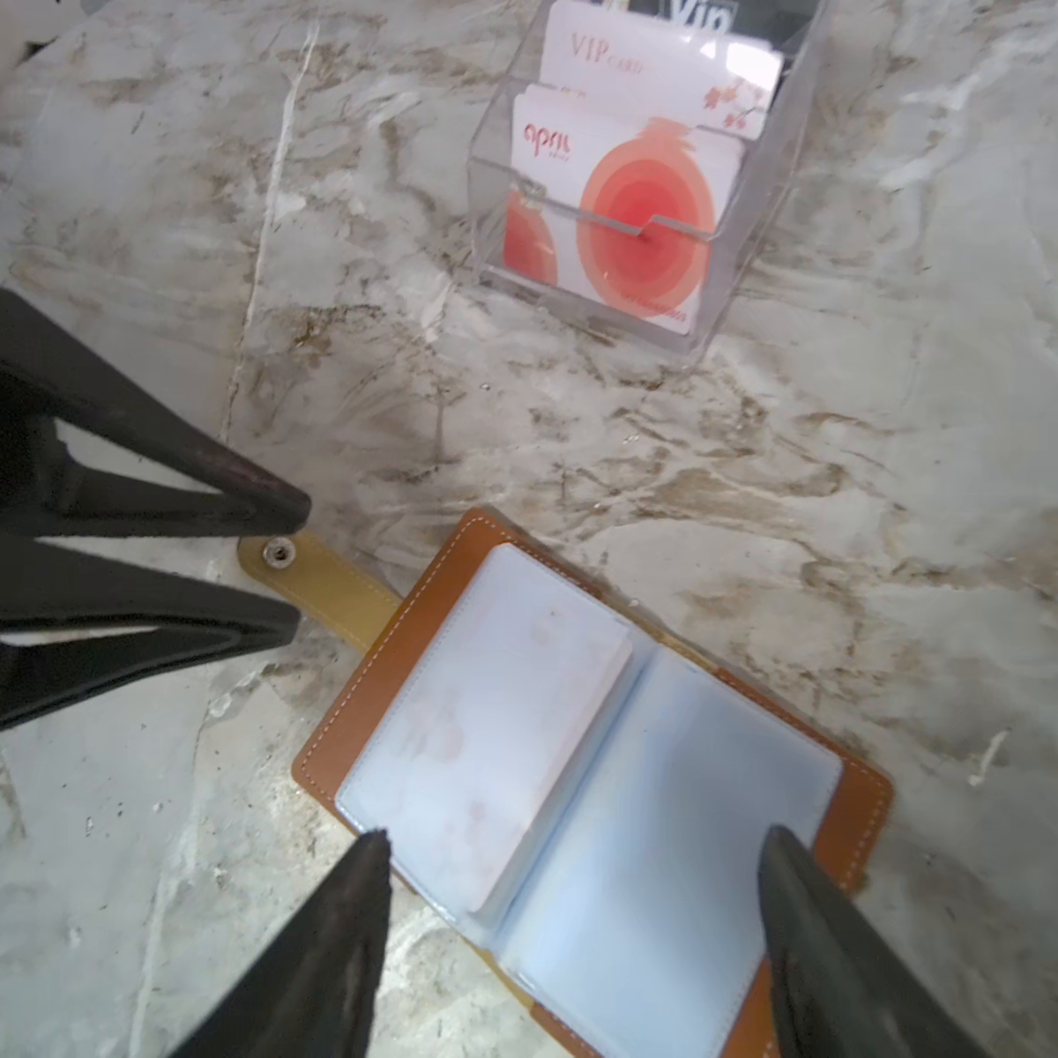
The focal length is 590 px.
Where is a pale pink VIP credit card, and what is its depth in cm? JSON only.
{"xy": [649, 68], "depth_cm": 20.9}
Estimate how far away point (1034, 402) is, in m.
0.202
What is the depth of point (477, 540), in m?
0.211
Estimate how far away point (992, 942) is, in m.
0.156
